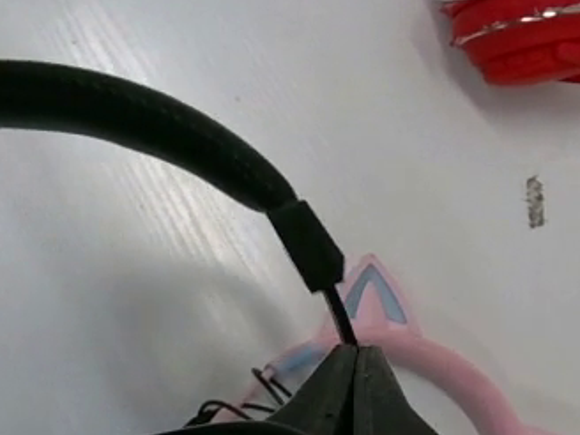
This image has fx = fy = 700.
Query: If arms enter from the left and right edges of the photo and the nearer arm always does the grasp, should the left arm take the red headphones located at (534, 18)?
A: no
B: yes
Result: A: no
Query: If a marble started at the red headphones located at (534, 18) and rolled straight toward the left edge of the photo, would it cross the photo's centre line?
A: no
B: yes
Result: B: yes
